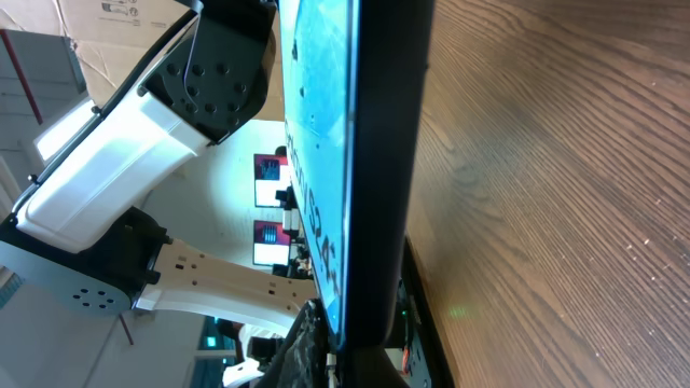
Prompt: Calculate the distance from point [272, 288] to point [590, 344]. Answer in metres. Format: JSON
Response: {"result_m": 0.297}

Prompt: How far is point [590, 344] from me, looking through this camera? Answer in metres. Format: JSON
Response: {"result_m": 0.226}

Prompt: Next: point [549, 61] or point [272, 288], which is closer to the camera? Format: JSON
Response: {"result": "point [549, 61]"}

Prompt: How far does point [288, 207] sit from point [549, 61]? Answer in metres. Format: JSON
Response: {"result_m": 2.642}

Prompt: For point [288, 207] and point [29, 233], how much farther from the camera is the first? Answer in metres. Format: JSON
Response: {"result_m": 2.560}

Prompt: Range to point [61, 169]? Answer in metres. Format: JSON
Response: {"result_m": 0.258}

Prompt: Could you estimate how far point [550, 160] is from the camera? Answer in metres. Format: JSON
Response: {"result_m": 0.270}

